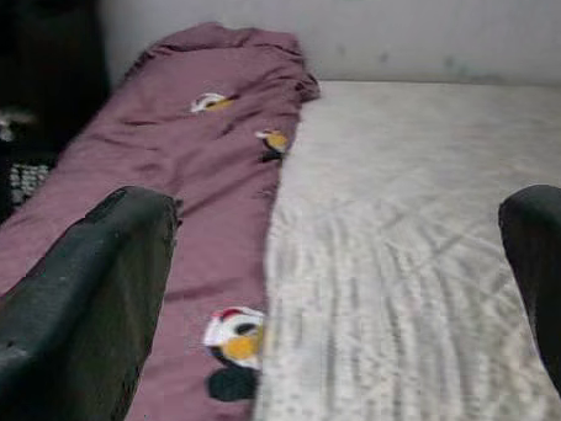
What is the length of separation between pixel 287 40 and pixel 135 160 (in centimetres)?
56.6

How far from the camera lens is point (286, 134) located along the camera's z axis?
100.0 cm

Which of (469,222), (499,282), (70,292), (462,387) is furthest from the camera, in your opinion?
(469,222)

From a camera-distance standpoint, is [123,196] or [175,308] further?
[175,308]

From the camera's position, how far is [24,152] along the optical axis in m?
1.150

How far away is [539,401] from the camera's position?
0.513m

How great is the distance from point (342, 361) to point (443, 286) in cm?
18.4

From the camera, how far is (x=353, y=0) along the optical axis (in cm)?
124.3

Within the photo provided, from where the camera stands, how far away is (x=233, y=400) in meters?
0.509

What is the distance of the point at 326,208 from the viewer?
2.687 feet

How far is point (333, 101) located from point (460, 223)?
0.540m

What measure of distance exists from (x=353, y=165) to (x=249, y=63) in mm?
435

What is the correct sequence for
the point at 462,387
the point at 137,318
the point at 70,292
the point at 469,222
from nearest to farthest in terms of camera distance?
the point at 70,292 < the point at 137,318 < the point at 462,387 < the point at 469,222

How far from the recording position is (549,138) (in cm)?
101.5

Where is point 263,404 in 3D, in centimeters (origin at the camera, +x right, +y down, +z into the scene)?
(-1.7, 19.6, 52.6)

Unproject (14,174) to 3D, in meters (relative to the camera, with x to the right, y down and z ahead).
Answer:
(-0.595, -0.083, 1.147)

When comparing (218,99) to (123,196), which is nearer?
(123,196)

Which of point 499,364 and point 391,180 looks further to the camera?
point 391,180

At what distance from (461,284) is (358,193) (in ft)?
0.833

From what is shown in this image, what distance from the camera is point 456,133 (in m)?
1.040

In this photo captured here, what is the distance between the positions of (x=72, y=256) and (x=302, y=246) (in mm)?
670

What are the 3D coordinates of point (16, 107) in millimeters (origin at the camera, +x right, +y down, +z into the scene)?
(-572, -225, 1101)

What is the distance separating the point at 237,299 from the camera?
622 mm
